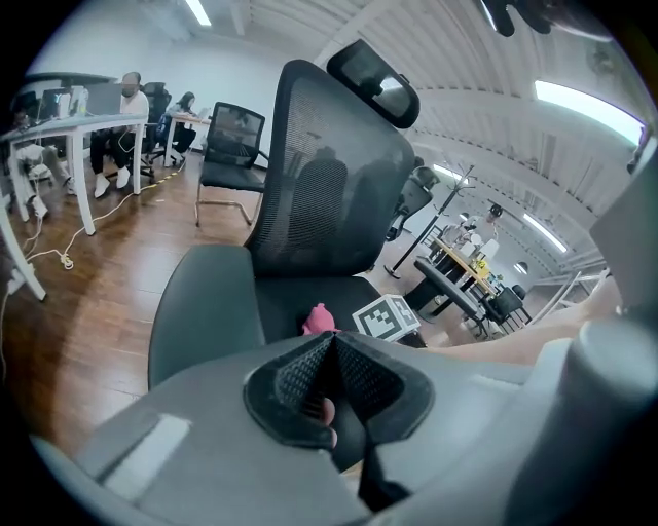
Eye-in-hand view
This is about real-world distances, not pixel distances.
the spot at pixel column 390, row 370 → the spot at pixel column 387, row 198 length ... 0.50 m
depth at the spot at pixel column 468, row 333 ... 1.83 m
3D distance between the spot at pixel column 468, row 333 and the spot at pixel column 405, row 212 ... 2.19 m
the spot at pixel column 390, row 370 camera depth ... 0.06 m
